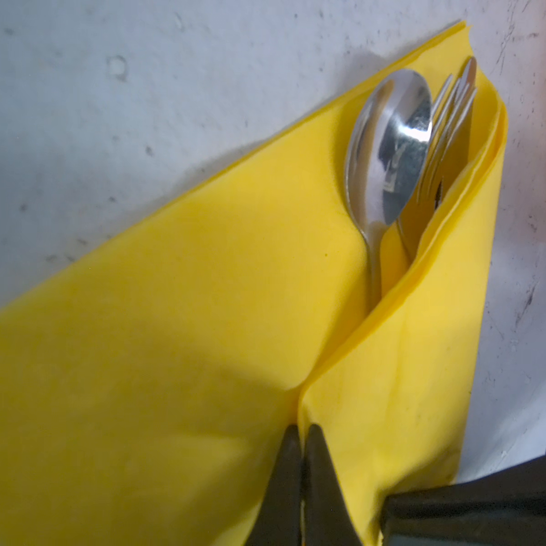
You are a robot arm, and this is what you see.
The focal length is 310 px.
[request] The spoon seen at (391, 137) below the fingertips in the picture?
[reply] No.
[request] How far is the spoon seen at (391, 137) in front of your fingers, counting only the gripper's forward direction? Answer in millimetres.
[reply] Around 33 mm to go.
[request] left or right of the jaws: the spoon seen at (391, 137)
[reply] Right, no doubt.
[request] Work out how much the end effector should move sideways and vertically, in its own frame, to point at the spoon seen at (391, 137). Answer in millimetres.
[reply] You'd move 26 mm to the right and 80 mm up.
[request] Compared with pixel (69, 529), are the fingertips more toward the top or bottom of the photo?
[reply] The fingertips are closer to the top edge than pixel (69, 529).
